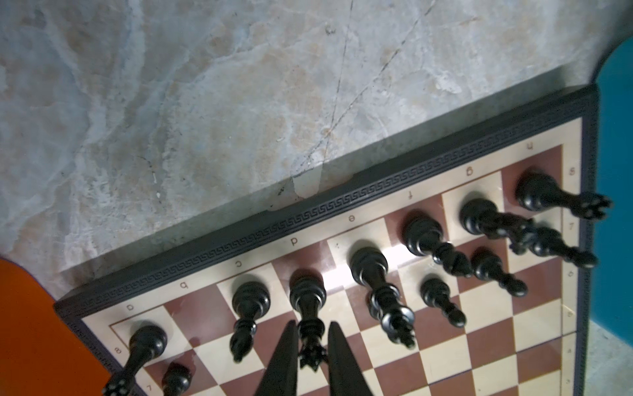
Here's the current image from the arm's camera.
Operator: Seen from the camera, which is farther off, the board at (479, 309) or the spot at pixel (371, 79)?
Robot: The board at (479, 309).
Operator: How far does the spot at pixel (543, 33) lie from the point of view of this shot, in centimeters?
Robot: Approx. 10.9 cm.
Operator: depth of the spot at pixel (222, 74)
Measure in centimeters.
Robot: Approx. 10.4 cm.
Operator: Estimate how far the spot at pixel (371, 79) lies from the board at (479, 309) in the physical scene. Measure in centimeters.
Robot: Approx. 14.1 cm.
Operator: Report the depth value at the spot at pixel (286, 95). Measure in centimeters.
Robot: Approx. 10.8 cm.
